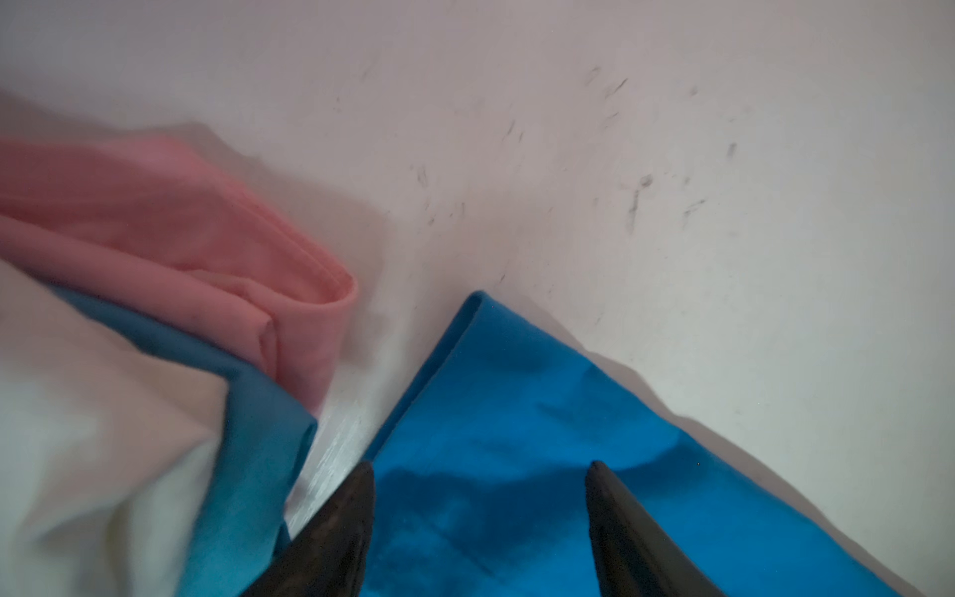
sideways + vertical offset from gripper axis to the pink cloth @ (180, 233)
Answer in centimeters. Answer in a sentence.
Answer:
Aligning the claw with the pink cloth @ (180, 233) in the end effector's frame takes 9.1 centimeters to the left and 5.7 centimeters up.
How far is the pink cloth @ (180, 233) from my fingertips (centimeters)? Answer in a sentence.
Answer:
The gap from the gripper tips to the pink cloth @ (180, 233) is around 11.5 centimeters.
